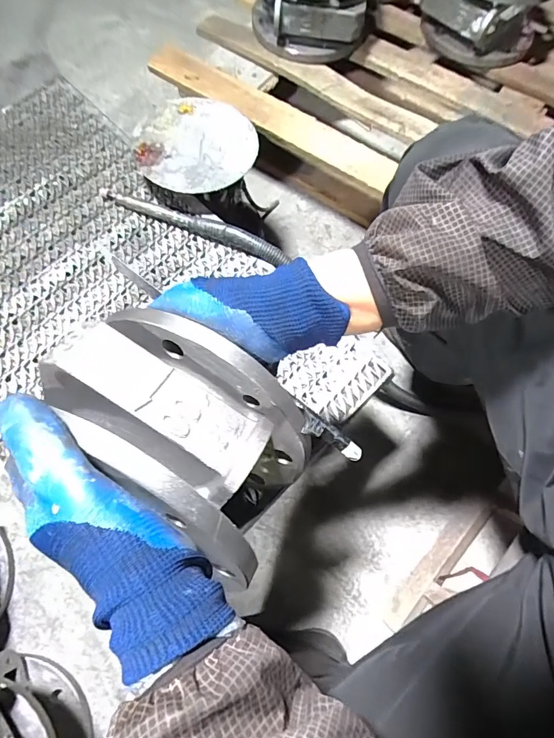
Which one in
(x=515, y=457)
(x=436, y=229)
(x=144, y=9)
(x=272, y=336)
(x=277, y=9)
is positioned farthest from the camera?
(x=144, y=9)

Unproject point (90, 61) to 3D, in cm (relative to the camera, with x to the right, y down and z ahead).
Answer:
(-41.3, -67.8, 93.2)

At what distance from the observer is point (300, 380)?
509 mm

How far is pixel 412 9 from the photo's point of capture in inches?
34.48

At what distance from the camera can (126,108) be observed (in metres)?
0.889

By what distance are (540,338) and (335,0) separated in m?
0.670

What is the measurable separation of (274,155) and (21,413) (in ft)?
2.538

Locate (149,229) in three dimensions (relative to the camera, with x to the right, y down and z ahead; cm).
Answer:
(-17.4, -18.9, 57.4)

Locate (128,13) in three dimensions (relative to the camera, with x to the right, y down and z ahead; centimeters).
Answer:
(-33.7, -80.7, 95.8)

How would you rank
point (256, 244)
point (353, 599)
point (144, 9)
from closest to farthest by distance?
point (256, 244)
point (353, 599)
point (144, 9)

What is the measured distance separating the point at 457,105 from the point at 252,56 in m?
0.401

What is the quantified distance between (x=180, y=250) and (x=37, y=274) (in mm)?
184

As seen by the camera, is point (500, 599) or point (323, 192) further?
point (323, 192)

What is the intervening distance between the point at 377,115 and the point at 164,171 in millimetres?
460

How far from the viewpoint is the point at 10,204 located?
57.1 centimetres

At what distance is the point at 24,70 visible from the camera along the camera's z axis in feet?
2.929

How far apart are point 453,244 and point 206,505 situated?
0.696 feet

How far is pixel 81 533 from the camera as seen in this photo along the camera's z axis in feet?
0.642

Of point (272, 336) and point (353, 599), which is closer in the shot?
point (272, 336)

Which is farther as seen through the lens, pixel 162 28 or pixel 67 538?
pixel 162 28

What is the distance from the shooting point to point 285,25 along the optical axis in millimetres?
729

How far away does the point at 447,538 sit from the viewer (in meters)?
0.620

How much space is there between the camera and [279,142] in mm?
754
